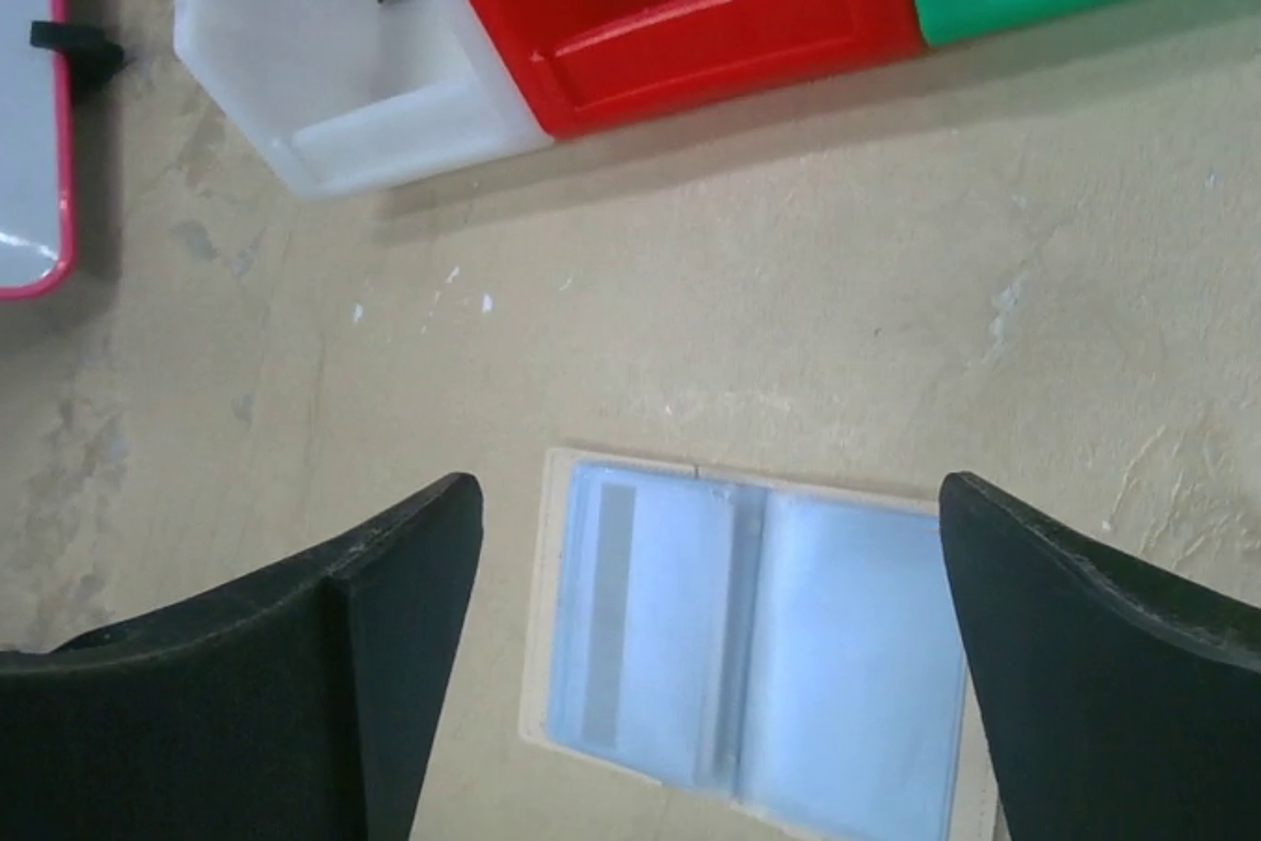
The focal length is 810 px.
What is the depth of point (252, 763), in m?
0.076
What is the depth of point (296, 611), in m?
0.084
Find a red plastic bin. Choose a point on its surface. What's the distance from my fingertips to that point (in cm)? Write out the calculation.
Where the fingertips would meet: pixel (709, 490), depth ≈ 15.0 cm
Red plastic bin: pixel (640, 32), depth ≈ 22.8 cm
Ahead = object depth - fingertip depth = 22.8 - 15.0 = 7.8 cm
Right of the fingertips ≈ -2.0 cm
Down from the fingertips ≈ -12.1 cm
Total distance = √(ahead² + right² + down²) = √(7.8² + (-2.0)² + (-12.1)²) = 14.5 cm
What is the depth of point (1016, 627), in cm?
11.2
